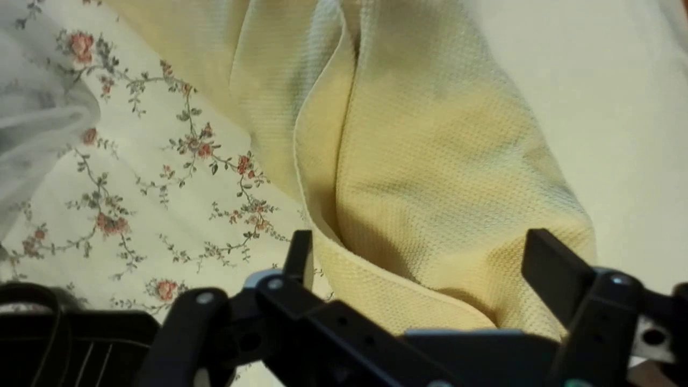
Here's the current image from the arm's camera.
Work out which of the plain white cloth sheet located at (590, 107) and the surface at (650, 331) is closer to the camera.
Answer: The surface at (650, 331).
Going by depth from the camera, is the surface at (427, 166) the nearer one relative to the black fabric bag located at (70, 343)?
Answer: Yes.
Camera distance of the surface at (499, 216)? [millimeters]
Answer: 332 mm.
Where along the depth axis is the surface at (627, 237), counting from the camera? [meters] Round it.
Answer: 0.35 m.
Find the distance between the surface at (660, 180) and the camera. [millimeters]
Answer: 338 mm.
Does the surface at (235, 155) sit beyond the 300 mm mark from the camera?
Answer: Yes.
